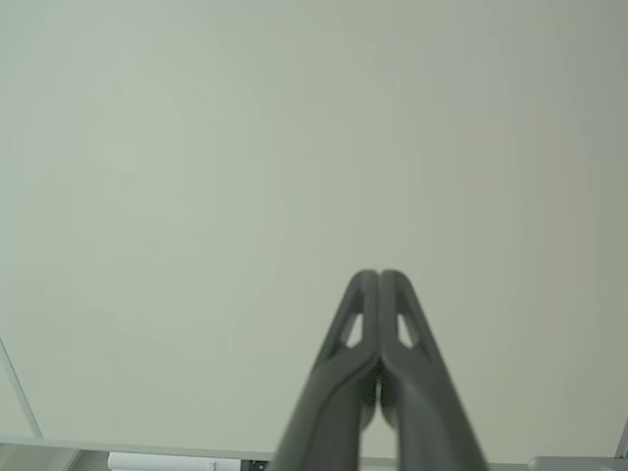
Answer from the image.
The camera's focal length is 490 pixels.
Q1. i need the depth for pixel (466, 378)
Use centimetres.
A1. Depth: 80.8 centimetres.

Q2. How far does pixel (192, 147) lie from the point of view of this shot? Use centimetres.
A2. It's 70.7 centimetres away.

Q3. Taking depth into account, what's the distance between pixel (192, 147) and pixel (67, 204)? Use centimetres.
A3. 22.6 centimetres

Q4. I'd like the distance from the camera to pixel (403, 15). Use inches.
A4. It's 23.2 inches away.

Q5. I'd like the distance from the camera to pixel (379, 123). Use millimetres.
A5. I'd estimate 649 millimetres.

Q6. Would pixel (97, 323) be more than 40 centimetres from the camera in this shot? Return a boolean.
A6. True

